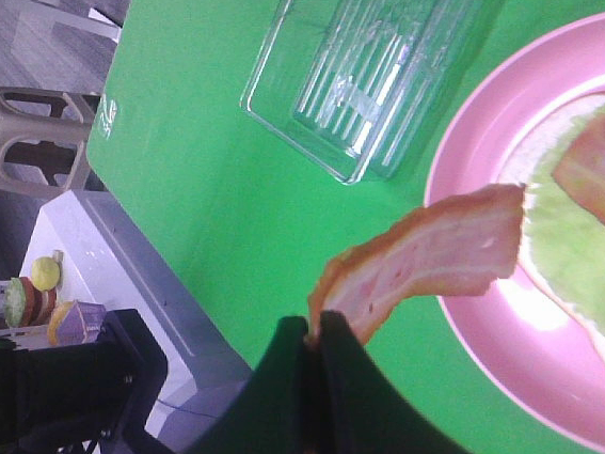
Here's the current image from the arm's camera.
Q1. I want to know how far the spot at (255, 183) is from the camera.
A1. 0.476 m

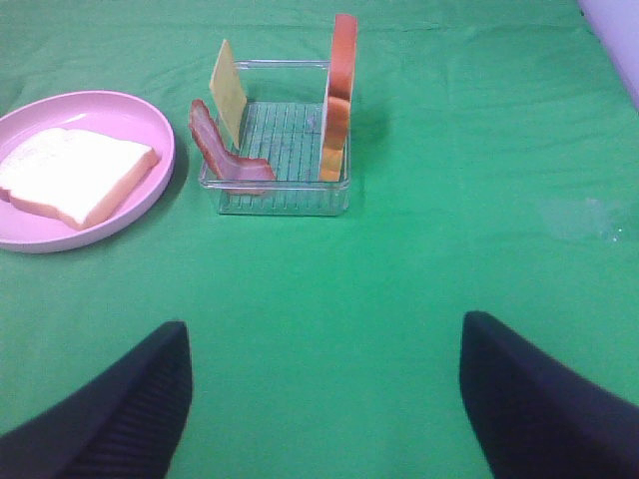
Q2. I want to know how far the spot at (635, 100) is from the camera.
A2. 0.582 m

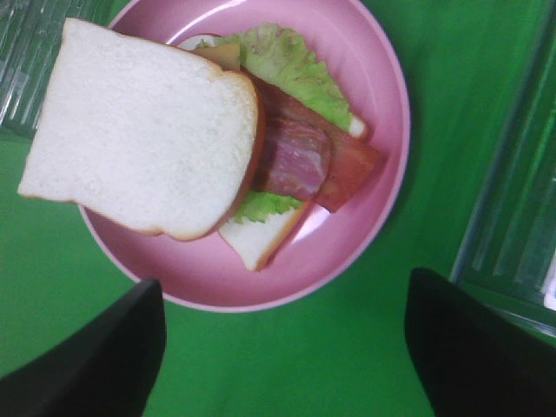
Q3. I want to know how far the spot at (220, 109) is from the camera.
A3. 0.229 m

